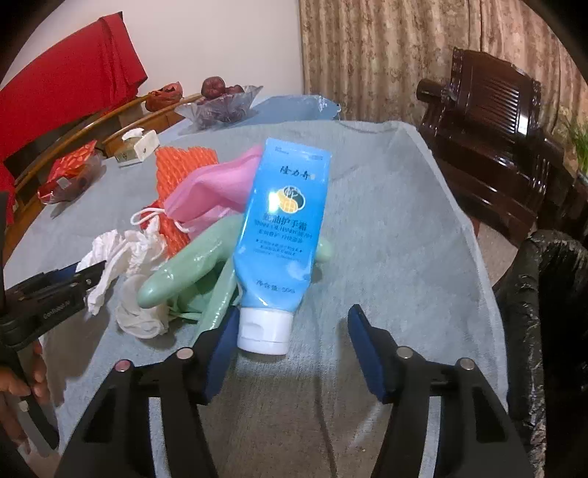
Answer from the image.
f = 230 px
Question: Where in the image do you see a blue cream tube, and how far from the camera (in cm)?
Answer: (282,224), 13 centimeters

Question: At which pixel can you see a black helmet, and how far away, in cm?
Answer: This image doesn't seem to have a black helmet in it.

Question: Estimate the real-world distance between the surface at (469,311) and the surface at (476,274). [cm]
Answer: Roughly 3 centimeters in a straight line.

